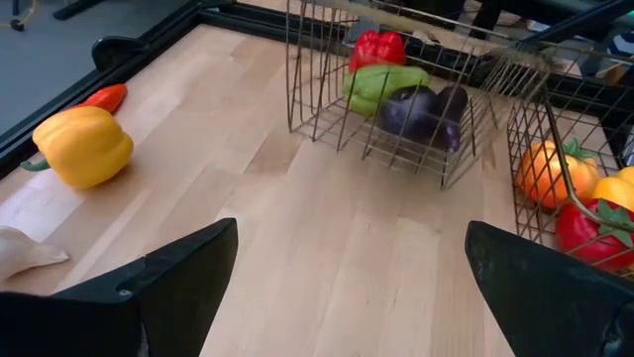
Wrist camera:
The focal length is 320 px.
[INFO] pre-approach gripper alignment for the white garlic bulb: 26.4 centimetres left, 9.6 centimetres down.
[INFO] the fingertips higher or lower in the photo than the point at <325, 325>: Higher.
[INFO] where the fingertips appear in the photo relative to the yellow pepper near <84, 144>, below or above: Below.
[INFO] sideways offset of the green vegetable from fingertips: 7.7 centimetres right.
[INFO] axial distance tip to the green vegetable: 25.6 centimetres.
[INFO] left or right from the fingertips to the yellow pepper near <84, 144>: Left.
